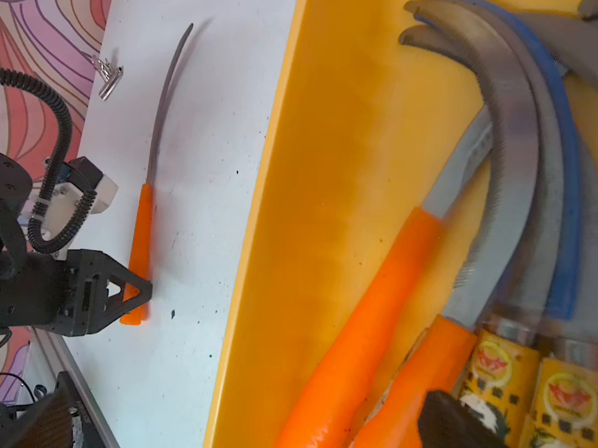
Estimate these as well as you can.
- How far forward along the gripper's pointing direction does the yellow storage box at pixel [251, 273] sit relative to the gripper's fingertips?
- Approx. 9.0cm.
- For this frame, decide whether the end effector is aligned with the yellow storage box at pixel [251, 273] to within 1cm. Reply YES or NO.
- NO
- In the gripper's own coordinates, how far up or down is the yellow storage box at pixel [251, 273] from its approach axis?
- 2.6cm down.
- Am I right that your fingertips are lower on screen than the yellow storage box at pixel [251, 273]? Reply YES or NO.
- YES.
